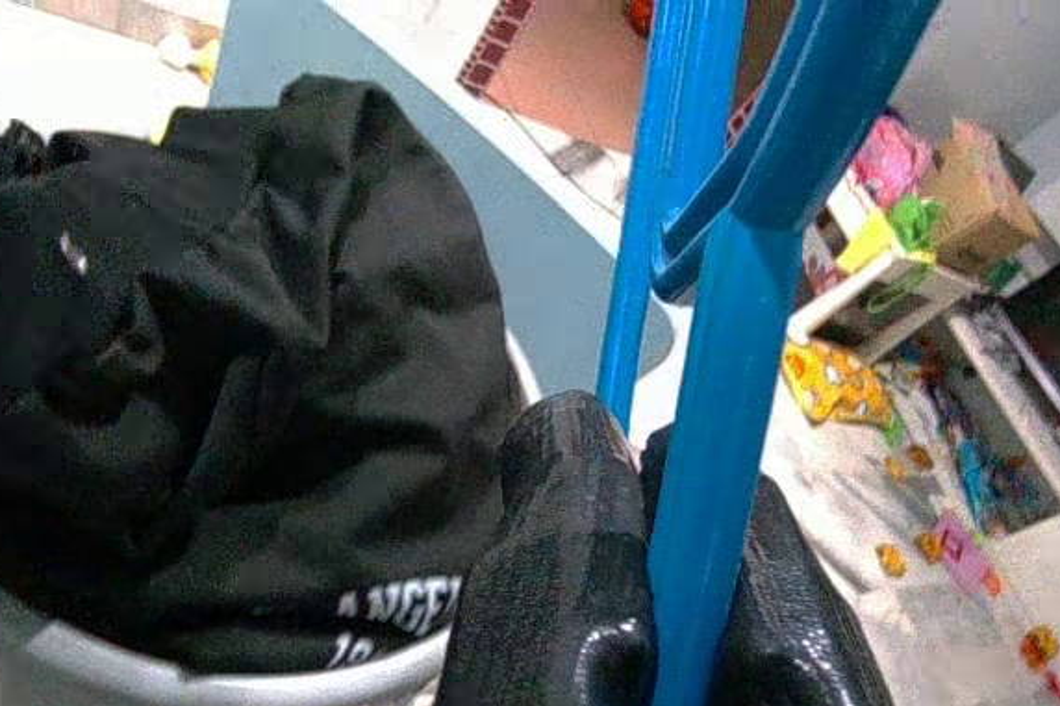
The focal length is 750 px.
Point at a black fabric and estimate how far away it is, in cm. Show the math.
Pixel: (575, 575)
Endpoints: (454, 627), (648, 702)
Size in pixels = √((648 - 454)² + (702 - 627)²) = 208 px
Actual size ≈ 1.7 cm
Distance from the camera = focal length · actual size / size in pixels = 750 · 1.7 / 208 = 6.1 cm
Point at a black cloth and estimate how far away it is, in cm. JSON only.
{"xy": [245, 403], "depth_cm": 25.3}
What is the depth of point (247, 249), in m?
0.265
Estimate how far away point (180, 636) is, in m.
0.263
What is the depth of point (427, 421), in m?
0.312
